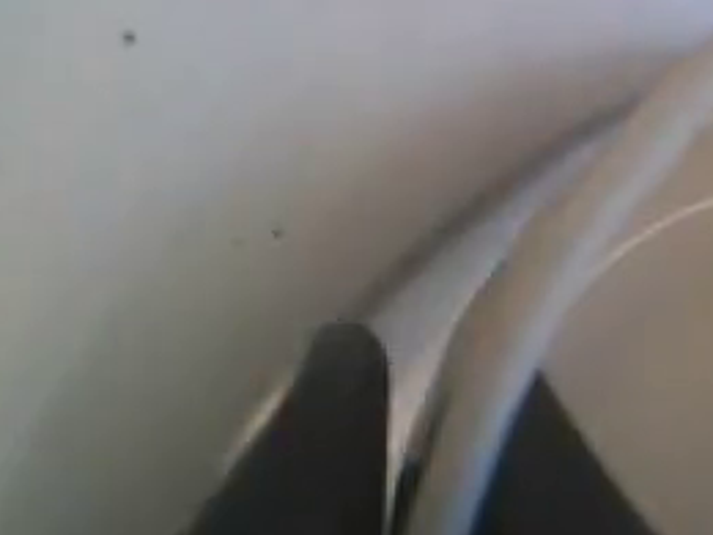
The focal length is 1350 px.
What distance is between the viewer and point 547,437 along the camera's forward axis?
0.100 meters

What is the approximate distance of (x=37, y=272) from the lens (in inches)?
6.29

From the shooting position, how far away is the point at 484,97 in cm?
18.2

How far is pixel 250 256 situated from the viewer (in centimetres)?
17.1

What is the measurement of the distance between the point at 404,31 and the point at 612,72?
1.35 inches

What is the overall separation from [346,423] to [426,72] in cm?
8.6

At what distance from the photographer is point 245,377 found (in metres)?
0.173

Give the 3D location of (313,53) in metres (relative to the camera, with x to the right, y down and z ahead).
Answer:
(-0.005, -0.027, 0.170)

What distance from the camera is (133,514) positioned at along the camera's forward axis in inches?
6.69

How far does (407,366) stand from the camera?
7.09 inches

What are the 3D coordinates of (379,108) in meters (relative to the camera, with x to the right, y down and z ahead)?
(0.003, -0.021, 0.175)

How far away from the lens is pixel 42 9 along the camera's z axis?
0.508ft

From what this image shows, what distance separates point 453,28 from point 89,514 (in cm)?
7.6

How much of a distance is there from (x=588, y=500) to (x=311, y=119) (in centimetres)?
9.0

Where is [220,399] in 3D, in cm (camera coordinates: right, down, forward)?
(-1.7, 1.6, 17.2)

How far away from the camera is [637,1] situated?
190mm
